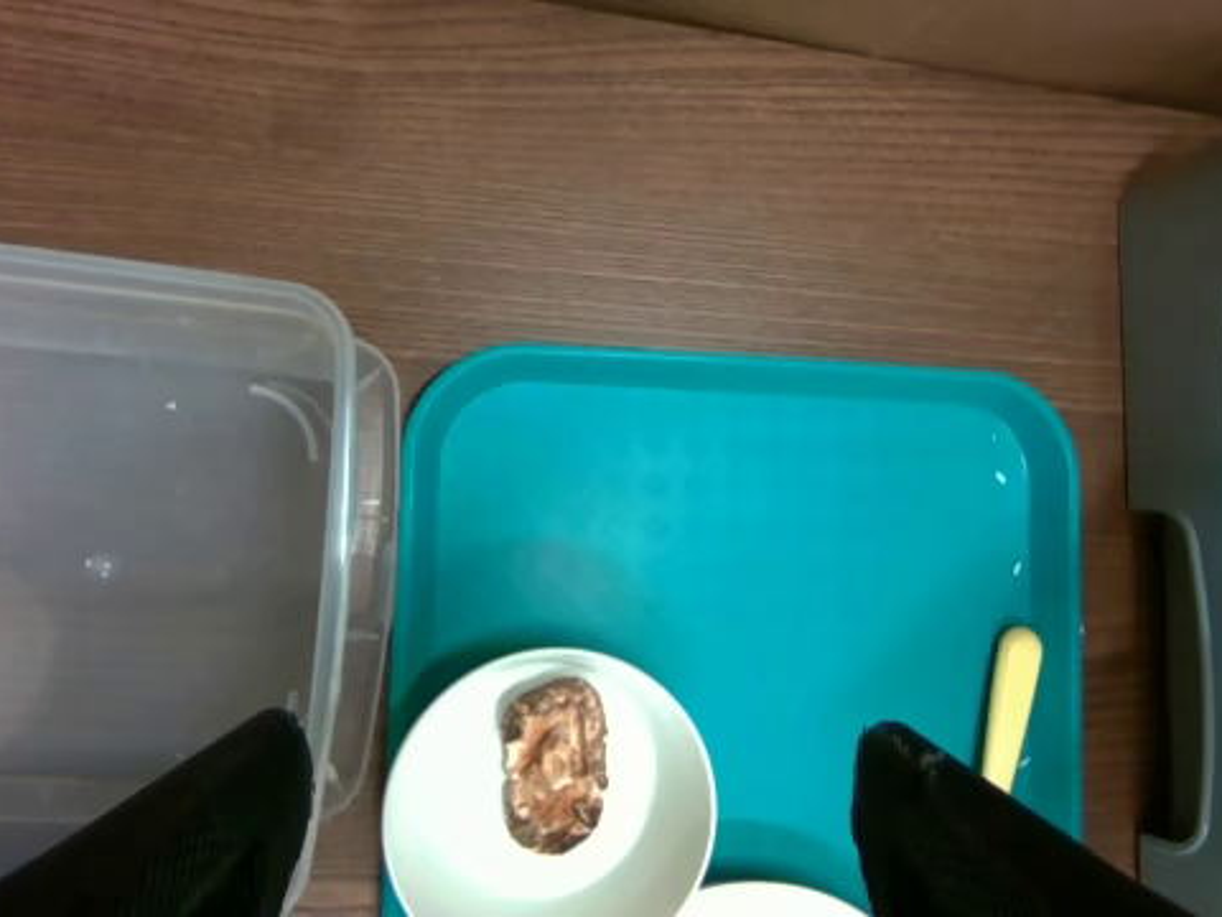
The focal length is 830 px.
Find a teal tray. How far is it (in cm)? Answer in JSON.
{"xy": [782, 526], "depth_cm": 36.3}
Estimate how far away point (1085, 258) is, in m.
0.401
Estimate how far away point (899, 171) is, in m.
0.386
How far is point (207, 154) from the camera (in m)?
0.334
